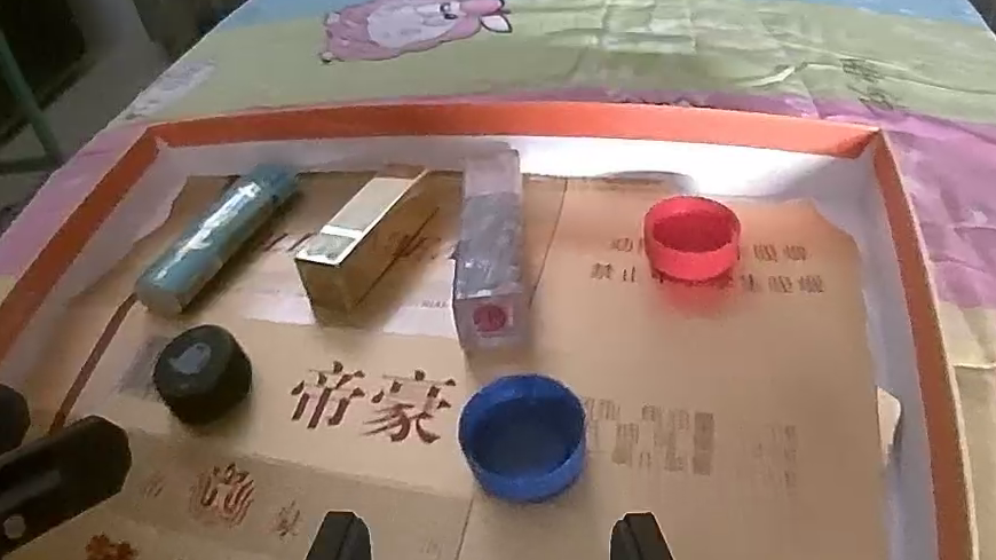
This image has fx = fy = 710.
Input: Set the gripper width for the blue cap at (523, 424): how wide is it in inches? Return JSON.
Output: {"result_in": 1.2}
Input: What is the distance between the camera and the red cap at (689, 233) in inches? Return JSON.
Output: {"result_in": 8.5}
